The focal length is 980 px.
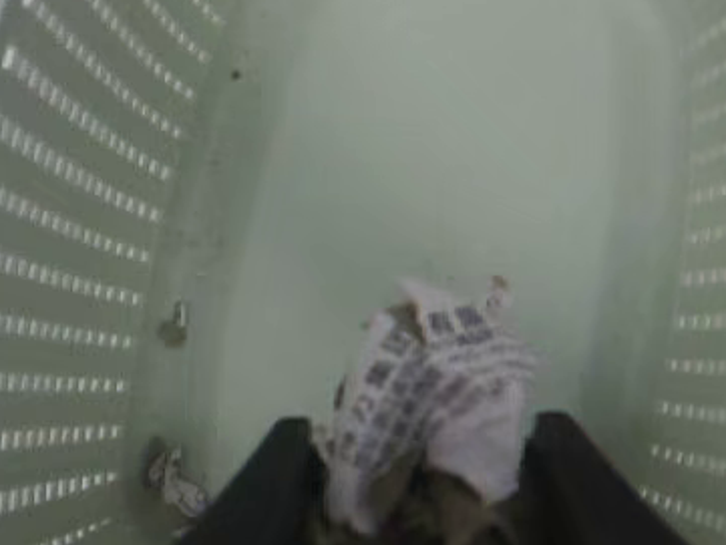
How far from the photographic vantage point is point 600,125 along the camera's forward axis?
0.26 meters

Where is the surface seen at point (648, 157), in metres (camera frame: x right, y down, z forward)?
(0.075, -0.030, 0.255)

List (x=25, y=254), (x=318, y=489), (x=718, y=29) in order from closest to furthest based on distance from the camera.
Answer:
(x=318, y=489), (x=25, y=254), (x=718, y=29)

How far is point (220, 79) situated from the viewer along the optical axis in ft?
0.86

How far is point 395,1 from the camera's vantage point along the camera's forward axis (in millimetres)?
267

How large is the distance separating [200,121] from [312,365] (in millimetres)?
70

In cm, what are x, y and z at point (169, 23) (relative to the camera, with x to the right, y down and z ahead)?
(-4.6, -6.0, 24.1)

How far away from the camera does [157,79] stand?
0.24m

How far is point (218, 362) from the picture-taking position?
0.25 metres

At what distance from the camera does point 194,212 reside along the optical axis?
0.846 feet

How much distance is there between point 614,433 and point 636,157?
0.236 ft

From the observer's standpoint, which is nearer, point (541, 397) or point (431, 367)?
point (431, 367)

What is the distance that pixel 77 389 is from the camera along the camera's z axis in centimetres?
22.5

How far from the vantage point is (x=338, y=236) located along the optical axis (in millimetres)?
257

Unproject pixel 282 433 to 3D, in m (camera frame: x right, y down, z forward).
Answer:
(-0.009, 0.018, 0.115)

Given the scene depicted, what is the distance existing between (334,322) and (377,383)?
0.469 feet

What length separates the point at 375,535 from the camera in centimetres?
10.9

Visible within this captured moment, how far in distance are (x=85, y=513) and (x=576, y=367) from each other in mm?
120

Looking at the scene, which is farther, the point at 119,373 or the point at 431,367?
the point at 119,373

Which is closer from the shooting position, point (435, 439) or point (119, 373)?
point (435, 439)

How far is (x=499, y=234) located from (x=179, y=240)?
0.08m

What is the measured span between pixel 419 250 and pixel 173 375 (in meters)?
0.07

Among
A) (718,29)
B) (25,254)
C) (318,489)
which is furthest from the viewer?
(718,29)
